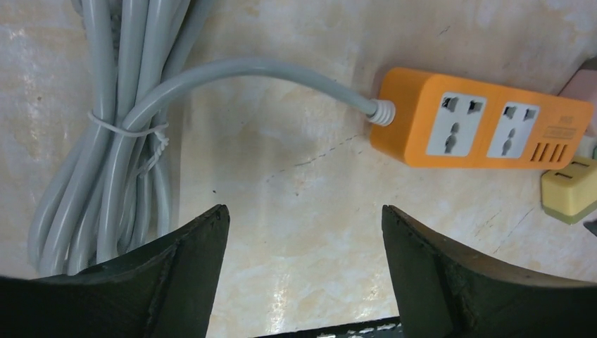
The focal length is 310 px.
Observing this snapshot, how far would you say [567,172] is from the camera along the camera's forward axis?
252mm

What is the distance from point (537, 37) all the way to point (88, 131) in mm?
268

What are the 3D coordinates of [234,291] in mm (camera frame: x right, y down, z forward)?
(-46, 82, 202)

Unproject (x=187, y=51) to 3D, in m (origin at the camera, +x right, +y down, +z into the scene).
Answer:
(-0.050, -0.051, 0.131)

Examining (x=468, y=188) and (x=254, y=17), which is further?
(x=468, y=188)

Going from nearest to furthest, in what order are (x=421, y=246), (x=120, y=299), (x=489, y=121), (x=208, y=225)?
(x=120, y=299) → (x=421, y=246) → (x=208, y=225) → (x=489, y=121)

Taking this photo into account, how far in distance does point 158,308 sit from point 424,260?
75 mm

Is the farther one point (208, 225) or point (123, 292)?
point (208, 225)

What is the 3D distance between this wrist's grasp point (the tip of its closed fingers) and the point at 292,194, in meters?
0.041

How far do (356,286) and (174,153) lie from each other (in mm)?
169

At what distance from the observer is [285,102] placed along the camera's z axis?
0.166 m

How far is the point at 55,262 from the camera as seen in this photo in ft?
0.376

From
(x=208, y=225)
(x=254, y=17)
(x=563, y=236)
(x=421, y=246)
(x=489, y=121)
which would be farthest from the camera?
(x=563, y=236)

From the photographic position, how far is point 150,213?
16.1 centimetres

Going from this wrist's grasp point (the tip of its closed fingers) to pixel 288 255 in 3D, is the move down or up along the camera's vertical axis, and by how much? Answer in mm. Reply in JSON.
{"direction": "down", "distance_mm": 40}

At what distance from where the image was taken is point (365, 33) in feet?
0.544

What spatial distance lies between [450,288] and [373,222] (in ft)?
0.475

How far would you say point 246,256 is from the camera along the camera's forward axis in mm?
195

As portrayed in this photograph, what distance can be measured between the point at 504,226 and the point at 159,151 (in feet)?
0.947

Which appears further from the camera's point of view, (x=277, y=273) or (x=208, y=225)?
(x=277, y=273)

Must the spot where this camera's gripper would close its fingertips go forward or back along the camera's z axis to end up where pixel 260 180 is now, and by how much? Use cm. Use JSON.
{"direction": "forward", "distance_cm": 2.9}

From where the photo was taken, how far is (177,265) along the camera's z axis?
8.7 centimetres

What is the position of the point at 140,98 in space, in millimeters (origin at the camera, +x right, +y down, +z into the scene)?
(-61, -26, 113)

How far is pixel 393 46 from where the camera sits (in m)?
0.174

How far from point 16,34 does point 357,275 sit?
0.776 ft

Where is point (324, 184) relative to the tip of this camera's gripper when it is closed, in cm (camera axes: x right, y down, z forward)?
(1.3, -0.9, 4.4)

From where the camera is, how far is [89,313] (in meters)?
0.054
